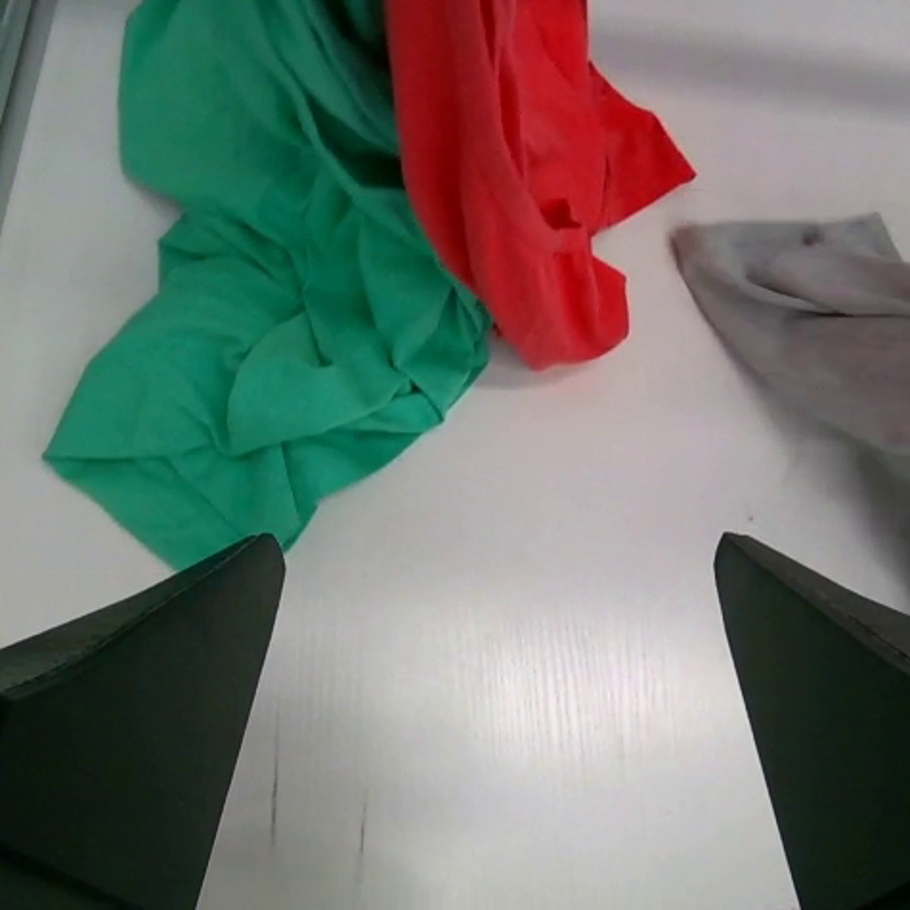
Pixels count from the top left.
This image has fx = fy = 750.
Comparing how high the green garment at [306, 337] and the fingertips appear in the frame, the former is higher.
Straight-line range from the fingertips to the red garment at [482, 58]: 5.8 inches.
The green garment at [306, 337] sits 10.1 inches from the gripper's fingertips.
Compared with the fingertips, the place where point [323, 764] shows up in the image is lower.
